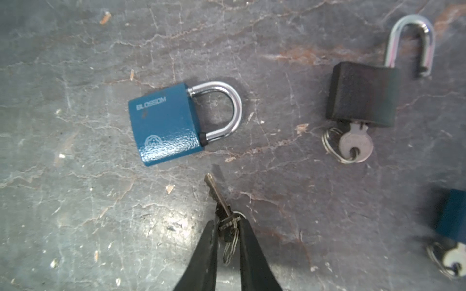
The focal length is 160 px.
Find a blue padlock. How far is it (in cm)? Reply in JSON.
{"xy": [170, 136], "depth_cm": 8.9}
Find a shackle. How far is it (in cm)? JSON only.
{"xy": [413, 19], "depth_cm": 9.0}
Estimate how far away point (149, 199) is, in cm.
10.5
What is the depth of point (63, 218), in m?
0.110
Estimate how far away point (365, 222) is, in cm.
9.5
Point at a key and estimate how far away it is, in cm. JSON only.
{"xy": [356, 140], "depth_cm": 8.9}
